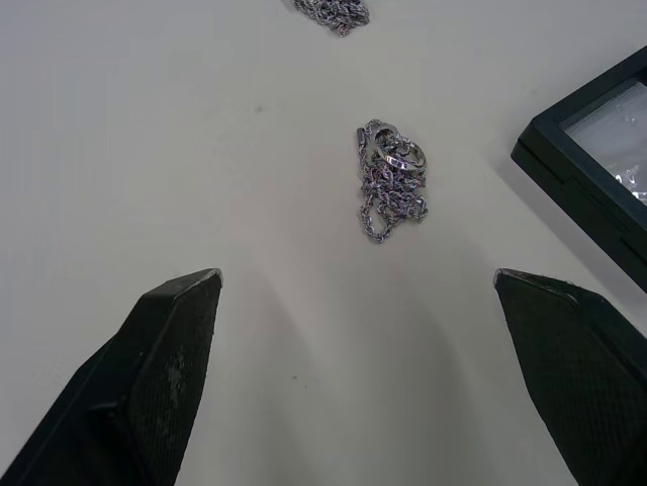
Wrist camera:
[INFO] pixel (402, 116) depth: 16 centimeters
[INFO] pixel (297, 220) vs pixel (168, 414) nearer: pixel (168, 414)
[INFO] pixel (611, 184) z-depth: 12 centimeters
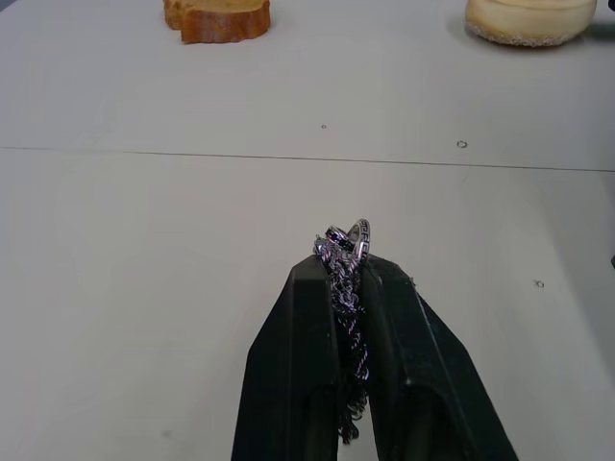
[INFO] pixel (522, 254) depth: 18 centimeters
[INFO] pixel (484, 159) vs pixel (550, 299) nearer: pixel (550, 299)
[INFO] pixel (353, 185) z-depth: 21 centimeters
